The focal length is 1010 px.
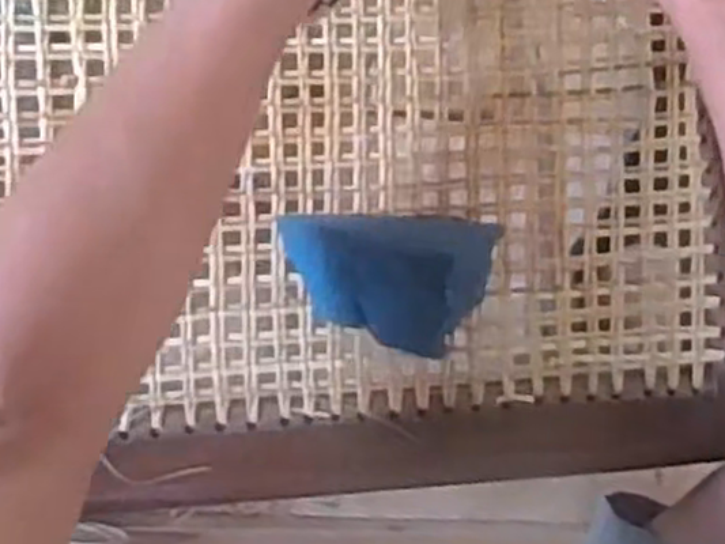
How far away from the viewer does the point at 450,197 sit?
1.731 feet

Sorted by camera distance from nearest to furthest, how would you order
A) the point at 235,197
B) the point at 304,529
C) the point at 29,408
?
1. the point at 29,408
2. the point at 235,197
3. the point at 304,529

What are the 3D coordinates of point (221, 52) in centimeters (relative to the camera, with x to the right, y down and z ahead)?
(-5.4, -8.3, 38.2)

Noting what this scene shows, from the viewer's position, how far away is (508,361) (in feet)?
1.760

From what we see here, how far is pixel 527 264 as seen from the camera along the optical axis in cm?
53.6

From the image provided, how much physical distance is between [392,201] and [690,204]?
0.164 m

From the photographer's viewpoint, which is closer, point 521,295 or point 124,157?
point 124,157

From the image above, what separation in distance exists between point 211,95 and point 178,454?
20.6 cm

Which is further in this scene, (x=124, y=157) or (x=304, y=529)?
(x=304, y=529)

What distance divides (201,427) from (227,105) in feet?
0.623

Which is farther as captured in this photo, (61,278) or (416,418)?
(416,418)

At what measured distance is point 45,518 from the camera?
13.65 inches

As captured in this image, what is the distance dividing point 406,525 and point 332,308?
0.500 meters

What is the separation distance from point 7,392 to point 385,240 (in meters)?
0.198

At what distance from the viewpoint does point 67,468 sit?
14.12 inches

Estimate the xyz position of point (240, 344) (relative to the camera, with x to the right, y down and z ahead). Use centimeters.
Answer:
(-6.2, 3.7, 51.5)

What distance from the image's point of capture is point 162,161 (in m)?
0.370

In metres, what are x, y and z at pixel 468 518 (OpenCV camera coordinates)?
(0.104, 0.241, 0.981)

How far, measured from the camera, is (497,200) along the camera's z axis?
0.532 meters

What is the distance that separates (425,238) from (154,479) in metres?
0.182

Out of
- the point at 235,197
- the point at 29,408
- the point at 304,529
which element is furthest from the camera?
the point at 304,529

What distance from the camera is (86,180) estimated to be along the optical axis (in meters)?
0.361

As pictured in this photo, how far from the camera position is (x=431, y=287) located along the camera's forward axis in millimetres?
466
